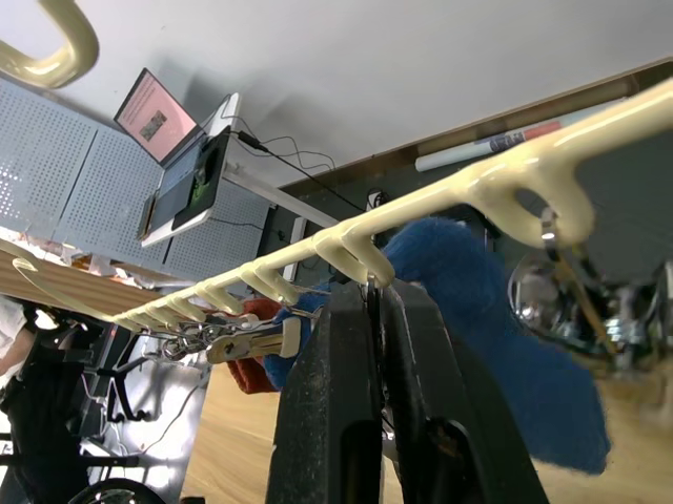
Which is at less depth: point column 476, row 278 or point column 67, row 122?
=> Point column 476, row 278.
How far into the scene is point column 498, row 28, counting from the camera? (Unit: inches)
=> Roughly 34 inches.
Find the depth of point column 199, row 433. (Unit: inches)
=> Roughly 25 inches.
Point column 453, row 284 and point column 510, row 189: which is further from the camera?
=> Point column 453, row 284.
